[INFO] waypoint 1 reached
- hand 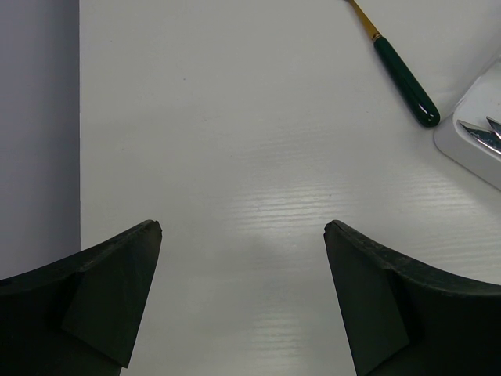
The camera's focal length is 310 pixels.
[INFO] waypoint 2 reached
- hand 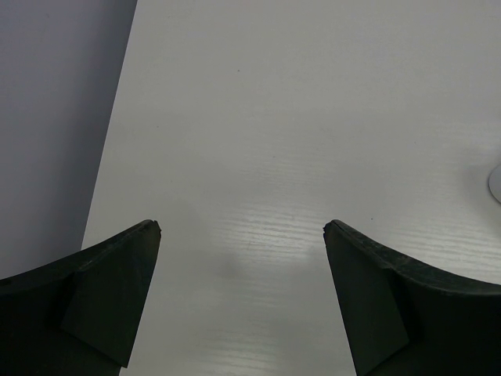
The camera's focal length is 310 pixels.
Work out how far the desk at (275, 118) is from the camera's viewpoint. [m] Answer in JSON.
{"estimate_m": 0.263}

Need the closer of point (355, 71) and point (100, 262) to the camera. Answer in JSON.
{"estimate": "point (100, 262)"}

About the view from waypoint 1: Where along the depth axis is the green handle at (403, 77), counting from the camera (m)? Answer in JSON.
{"estimate_m": 0.238}

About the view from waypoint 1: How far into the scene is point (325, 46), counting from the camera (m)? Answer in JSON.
{"estimate_m": 0.262}

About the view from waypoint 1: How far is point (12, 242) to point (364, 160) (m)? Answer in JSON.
{"estimate_m": 0.301}

